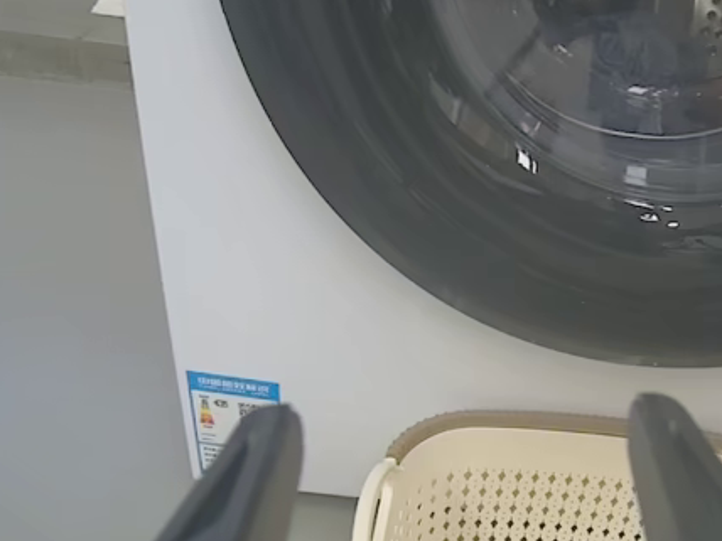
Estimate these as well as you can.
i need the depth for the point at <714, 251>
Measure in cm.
It's roughly 44.4 centimetres from the lens.
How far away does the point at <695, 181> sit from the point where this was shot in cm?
Approximately 45.5 centimetres.
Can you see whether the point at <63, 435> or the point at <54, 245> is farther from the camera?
Farther: the point at <54, 245>
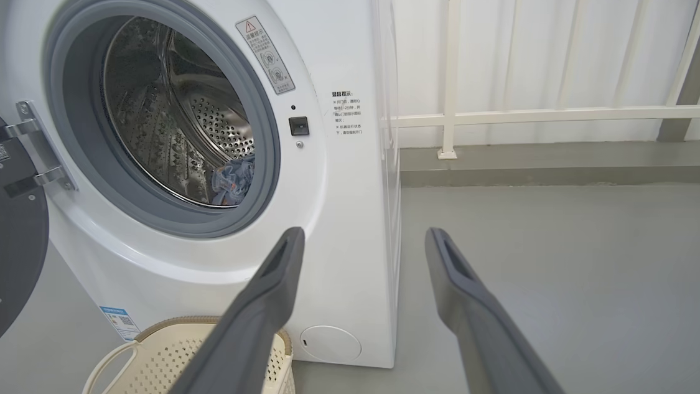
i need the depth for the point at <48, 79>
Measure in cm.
It's roughly 36.3 centimetres from the lens.
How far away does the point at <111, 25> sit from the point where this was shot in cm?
Approximately 34.8 centimetres.
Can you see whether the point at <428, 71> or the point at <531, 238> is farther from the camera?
Farther: the point at <428, 71>
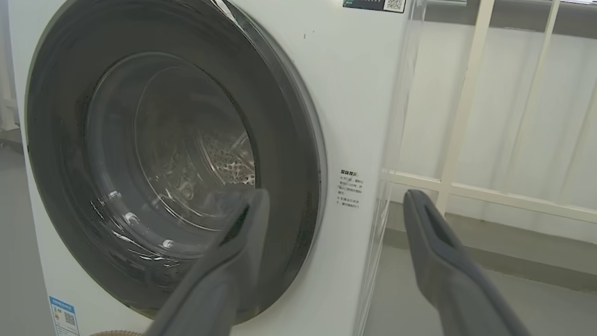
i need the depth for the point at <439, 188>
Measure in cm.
It's roughly 107.9 centimetres from the lens.
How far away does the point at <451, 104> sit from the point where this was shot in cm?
Approximately 104.2 centimetres.
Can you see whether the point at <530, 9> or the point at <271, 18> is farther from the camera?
Farther: the point at <530, 9>
